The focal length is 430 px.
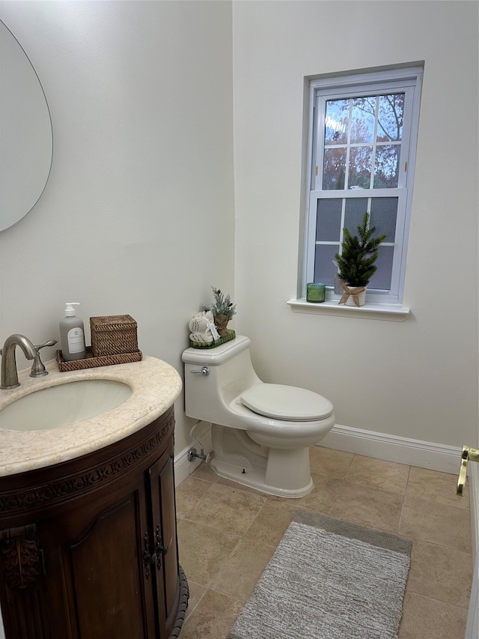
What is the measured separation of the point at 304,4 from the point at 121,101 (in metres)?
1.25

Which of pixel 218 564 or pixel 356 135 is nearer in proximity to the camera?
pixel 218 564

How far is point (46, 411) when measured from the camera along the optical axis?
48.8 inches

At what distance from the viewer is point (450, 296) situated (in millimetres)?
2191

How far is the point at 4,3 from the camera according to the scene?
1.17 m

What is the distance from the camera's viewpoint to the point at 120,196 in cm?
169

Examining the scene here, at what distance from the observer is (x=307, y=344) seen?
257 centimetres

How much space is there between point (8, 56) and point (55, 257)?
575mm

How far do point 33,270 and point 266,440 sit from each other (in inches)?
50.9

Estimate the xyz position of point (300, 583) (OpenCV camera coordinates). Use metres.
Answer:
(0.23, 1.00, 1.63)

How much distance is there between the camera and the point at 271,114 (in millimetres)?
2408

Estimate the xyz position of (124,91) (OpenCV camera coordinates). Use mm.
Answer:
(-445, -881, 1661)

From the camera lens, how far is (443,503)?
210 centimetres

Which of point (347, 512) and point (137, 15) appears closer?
point (137, 15)

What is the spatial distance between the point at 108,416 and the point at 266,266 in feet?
5.71

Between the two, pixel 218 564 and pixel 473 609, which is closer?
pixel 473 609

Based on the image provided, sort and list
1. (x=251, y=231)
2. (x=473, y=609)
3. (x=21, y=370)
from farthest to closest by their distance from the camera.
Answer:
(x=251, y=231)
(x=21, y=370)
(x=473, y=609)

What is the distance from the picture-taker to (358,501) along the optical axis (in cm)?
212

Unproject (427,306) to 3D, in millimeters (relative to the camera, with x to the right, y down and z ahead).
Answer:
(986, -71, 2248)

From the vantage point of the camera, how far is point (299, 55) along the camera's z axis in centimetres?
229

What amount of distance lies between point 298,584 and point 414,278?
5.05 feet

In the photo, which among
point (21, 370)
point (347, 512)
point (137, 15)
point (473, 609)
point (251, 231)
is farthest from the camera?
point (251, 231)

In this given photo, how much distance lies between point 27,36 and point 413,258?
1.88 m
